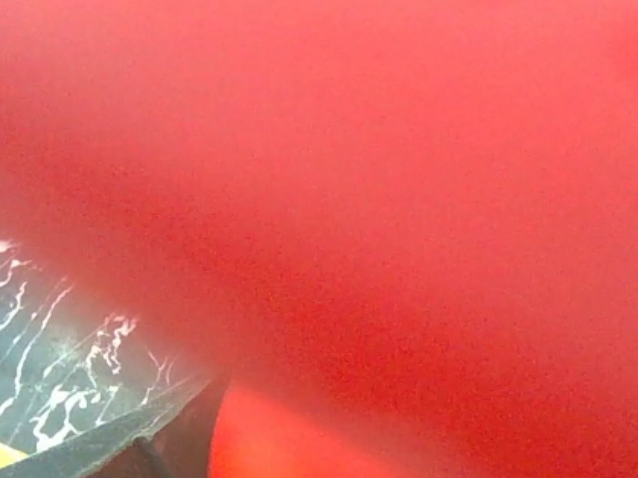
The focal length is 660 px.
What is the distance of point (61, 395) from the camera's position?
43.0cm

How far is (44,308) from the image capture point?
1.517 ft

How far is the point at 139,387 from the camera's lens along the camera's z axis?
16.60 inches

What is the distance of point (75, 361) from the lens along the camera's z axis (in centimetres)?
43.9

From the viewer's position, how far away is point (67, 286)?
0.467m

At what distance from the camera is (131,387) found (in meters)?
0.423
